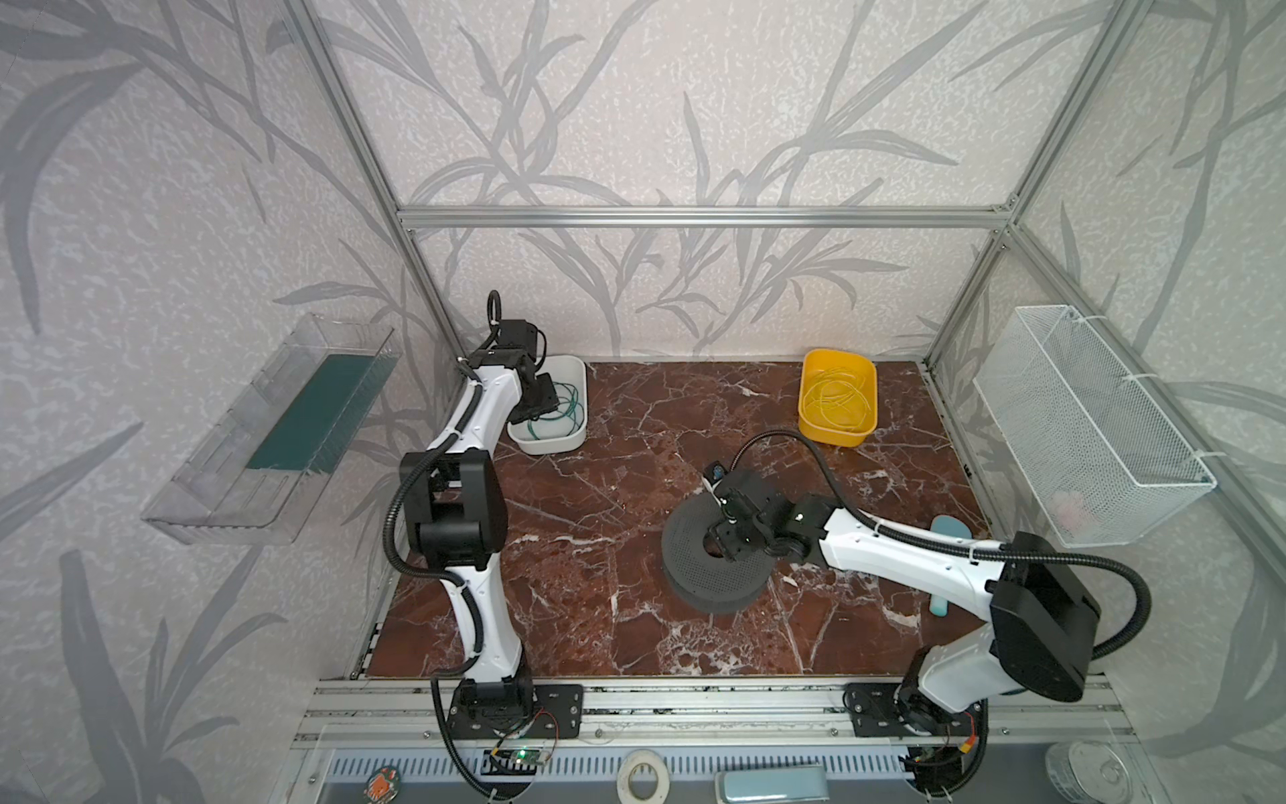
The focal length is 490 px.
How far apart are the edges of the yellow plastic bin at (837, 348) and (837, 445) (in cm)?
24.9
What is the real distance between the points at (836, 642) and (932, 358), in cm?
77.6
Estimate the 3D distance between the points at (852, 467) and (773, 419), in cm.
20.1
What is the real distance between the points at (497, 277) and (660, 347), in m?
0.414
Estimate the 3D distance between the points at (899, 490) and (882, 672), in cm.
35.3
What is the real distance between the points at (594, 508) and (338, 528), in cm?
43.5
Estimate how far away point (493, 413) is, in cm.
62.5
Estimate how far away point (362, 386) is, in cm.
68.9
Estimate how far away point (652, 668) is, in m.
0.797
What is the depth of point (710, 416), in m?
1.130
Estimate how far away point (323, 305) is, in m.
0.802
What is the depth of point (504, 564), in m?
0.906
